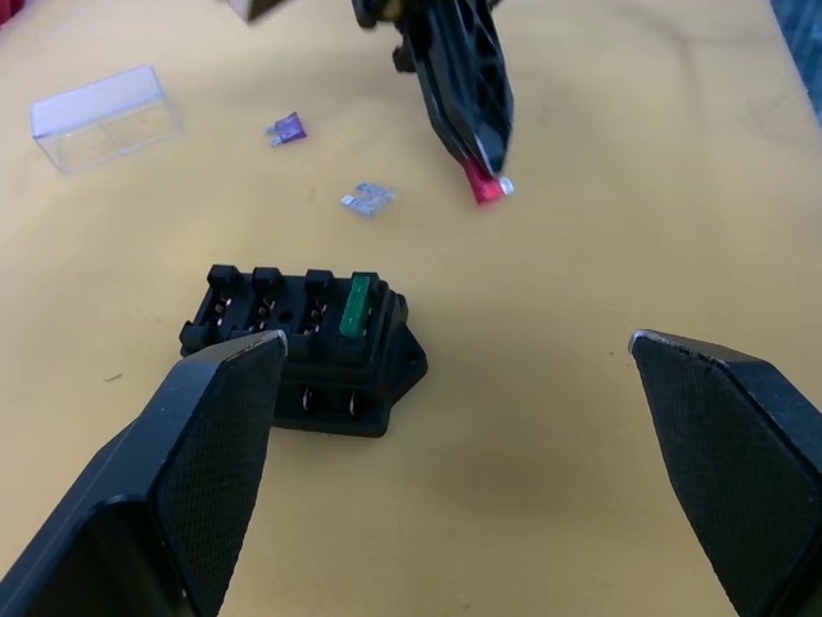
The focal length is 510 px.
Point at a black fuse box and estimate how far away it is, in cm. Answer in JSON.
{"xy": [355, 354], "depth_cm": 14.0}
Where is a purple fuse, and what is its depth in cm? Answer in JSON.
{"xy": [287, 129], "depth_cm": 26.1}
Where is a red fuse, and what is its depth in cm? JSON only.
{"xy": [486, 187], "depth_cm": 20.6}
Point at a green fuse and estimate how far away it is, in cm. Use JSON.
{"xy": [352, 324], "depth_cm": 14.1}
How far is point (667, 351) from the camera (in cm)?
8.9
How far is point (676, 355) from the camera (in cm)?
8.7
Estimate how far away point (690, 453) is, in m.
0.082
